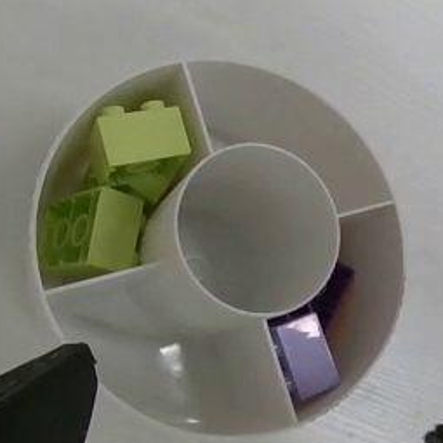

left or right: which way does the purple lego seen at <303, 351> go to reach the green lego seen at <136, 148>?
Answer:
left
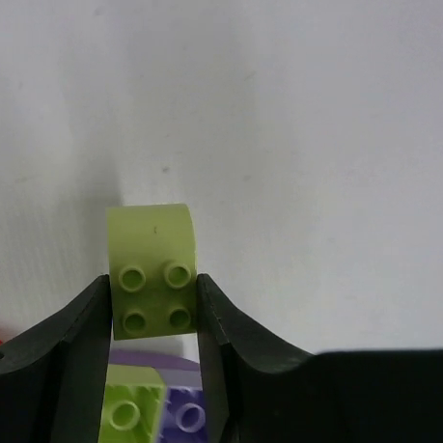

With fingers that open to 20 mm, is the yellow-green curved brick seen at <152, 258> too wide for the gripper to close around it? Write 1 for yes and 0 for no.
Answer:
1
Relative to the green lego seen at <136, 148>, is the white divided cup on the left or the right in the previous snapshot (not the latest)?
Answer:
right
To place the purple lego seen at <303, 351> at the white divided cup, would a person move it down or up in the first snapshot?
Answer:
up
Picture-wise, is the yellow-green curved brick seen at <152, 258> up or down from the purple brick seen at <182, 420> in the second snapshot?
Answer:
up
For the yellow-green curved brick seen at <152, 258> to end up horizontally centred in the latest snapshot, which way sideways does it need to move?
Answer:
right
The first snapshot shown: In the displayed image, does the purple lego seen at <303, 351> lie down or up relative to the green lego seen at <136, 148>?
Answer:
down
